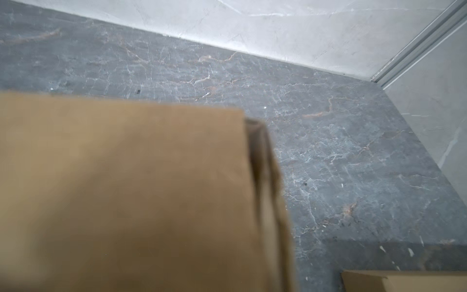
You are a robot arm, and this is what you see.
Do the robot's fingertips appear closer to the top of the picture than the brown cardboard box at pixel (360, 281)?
yes
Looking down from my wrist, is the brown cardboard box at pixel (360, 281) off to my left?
no
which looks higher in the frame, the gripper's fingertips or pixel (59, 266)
the gripper's fingertips
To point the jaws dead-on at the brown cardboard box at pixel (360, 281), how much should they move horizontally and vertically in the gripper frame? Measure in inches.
5.8 in right / 4.3 in down
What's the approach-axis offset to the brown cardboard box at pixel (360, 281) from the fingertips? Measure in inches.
~1.2 in
